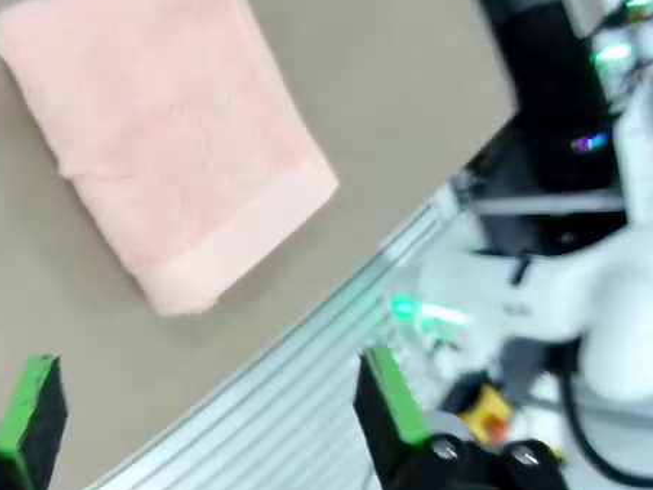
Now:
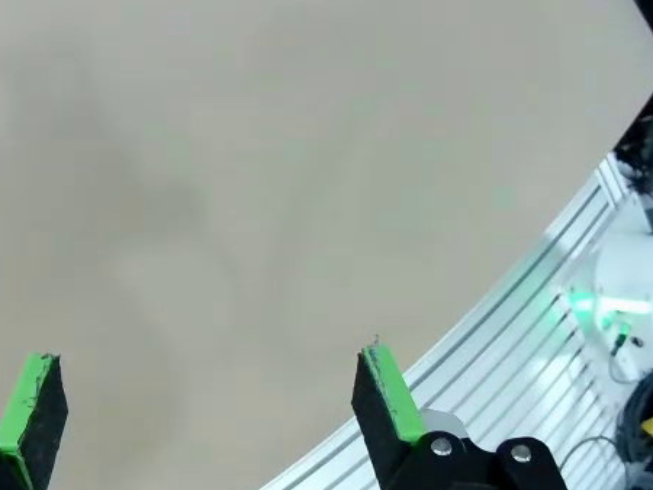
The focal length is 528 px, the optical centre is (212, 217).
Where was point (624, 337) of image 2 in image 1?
[441, 341]
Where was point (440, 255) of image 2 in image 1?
[278, 269]
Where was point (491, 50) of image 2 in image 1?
[348, 89]
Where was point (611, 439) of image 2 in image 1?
hidden
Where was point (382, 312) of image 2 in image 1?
[224, 315]
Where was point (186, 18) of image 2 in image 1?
hidden
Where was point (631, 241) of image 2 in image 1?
[456, 257]
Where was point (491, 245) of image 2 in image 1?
[323, 262]
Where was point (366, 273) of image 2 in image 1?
hidden
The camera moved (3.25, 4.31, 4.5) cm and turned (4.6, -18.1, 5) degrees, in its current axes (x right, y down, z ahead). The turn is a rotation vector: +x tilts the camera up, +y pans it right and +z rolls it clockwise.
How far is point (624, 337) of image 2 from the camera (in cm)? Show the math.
Match in image 1: (441, 341)
Lens distortion: too large to triangulate
Estimated depth ≈ 53.0 cm
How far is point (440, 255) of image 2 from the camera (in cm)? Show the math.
Match in image 1: (278, 269)
Lens distortion: too large to triangulate
Estimated depth ≈ 39.0 cm
